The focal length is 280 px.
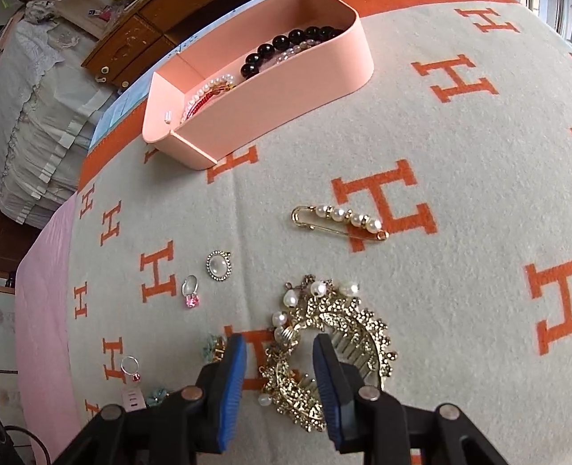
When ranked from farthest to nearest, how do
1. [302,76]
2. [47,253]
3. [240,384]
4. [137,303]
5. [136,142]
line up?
[47,253] → [136,142] → [137,303] → [302,76] → [240,384]

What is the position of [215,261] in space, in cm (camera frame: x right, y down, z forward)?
(-4.6, 1.8, 17.4)

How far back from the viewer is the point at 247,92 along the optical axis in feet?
0.491

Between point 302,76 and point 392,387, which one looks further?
point 302,76

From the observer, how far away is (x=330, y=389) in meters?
0.077

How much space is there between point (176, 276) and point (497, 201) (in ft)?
0.693

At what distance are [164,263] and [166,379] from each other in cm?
9.0

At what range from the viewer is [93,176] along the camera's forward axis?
0.334 m

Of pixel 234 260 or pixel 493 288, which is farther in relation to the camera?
pixel 234 260

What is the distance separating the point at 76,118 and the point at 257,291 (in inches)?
52.01

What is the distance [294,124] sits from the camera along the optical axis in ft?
0.584

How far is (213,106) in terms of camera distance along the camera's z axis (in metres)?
0.153

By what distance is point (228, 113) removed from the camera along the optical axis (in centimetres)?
16.2

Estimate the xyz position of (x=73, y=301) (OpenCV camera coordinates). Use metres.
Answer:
(-0.286, 0.082, 0.276)

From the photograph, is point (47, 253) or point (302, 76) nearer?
point (302, 76)

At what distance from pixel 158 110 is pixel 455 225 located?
0.241 meters

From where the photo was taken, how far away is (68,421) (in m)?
0.453

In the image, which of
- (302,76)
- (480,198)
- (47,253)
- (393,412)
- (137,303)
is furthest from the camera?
(47,253)

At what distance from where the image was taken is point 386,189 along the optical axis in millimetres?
138

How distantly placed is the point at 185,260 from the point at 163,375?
9.1 centimetres

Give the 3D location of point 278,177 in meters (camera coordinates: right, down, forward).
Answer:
(-0.004, -0.035, 0.171)

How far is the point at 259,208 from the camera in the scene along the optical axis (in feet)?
0.559

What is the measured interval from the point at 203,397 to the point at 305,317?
0.240 feet
